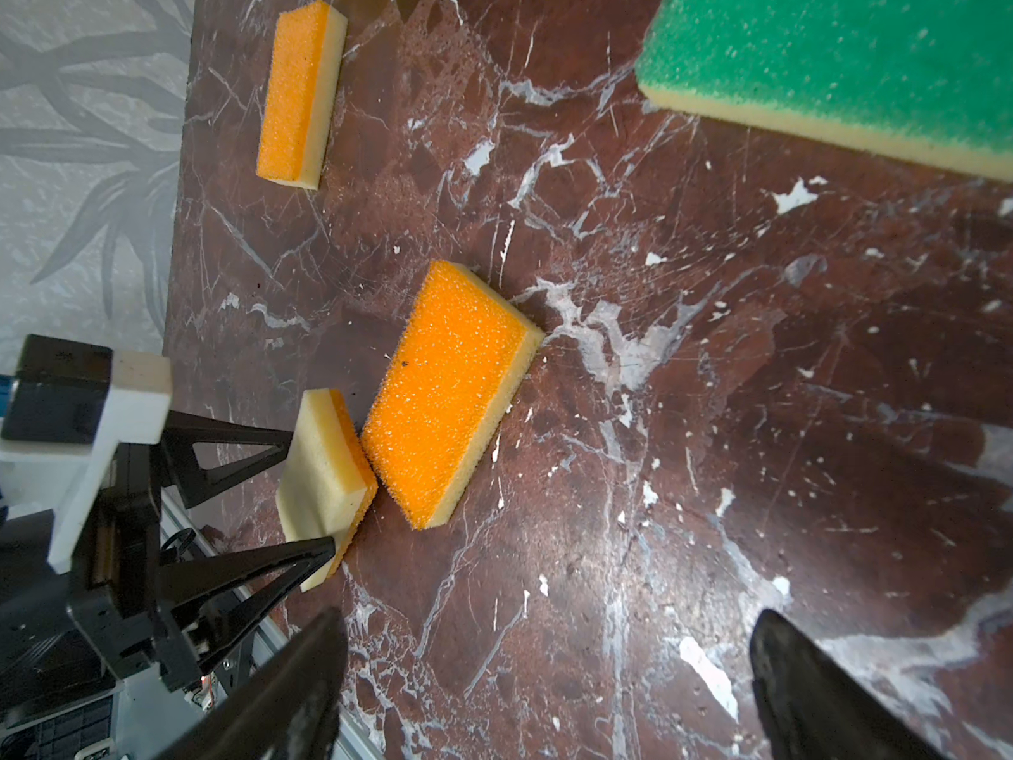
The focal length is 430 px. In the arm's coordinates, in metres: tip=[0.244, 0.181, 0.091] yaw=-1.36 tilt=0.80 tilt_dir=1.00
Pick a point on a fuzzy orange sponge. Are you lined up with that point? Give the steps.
Fuzzy orange sponge: at (468, 344)
Going straight down, the gripper lands at: (678, 538)
Offset right in the image ≈ -0.093 m
Offset up in the image ≈ 0.074 m
Image right, in the arm's axes = (cos(yaw), sin(yaw)) = (cos(-1.36), sin(-1.36)) = (0.209, -0.978)
Image up, in the arm's axes = (-sin(yaw), cos(yaw)) = (0.978, 0.209)
Move = offset right · image right + offset up · image up = -0.093 · (0.209, -0.978) + 0.074 · (0.978, 0.209) = (0.053, 0.106) m
Target = tip + move = (0.244, 0.181) + (0.053, 0.106) = (0.297, 0.287) m
Length of the move = √(0.053² + 0.106²) = 0.119 m
Lined up (within 0.02 m)? 0.119 ≥ 0.02, so no
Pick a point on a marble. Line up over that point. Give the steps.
Marble: at (835, 415)
Going straight down, the gripper lands at: (678, 538)
Offset right in the image ≈ 0.051 m
Offset up in the image ≈ 0.044 m
Image right, in the arm's axes = (cos(yaw), sin(yaw)) = (cos(-1.36), sin(-1.36)) = (0.209, -0.978)
Image up, in the arm's axes = (-sin(yaw), cos(yaw)) = (0.978, 0.209)
Move = offset right · image right + offset up · image up = 0.051 · (0.209, -0.978) + 0.044 · (0.978, 0.209) = (0.054, -0.041) m
Target = tip + move = (0.244, 0.181) + (0.054, -0.041) = (0.298, 0.140) m
Length of the move = √(0.054² + (-0.041)²) = 0.068 m
Lined up already (within 0.02 m)? 0.068 ≥ 0.02, so no
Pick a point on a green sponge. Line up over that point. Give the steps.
Green sponge: at (941, 83)
Going straight down, the gripper lands at: (678, 538)
Offset right in the image ≈ 0.076 m
Offset up in the image ≈ 0.123 m
Image right, in the arm's axes = (cos(yaw), sin(yaw)) = (cos(-1.36), sin(-1.36)) = (0.209, -0.978)
Image up, in the arm's axes = (-sin(yaw), cos(yaw)) = (0.978, 0.209)
Move = offset right · image right + offset up · image up = 0.076 · (0.209, -0.978) + 0.123 · (0.978, 0.209) = (0.136, -0.049) m
Target = tip + move = (0.244, 0.181) + (0.136, -0.049) = (0.380, 0.132) m
Length of the move = √(0.136² + (-0.049)²) = 0.145 m
Lined up already (within 0.02 m)? 0.145 ≥ 0.02, so no
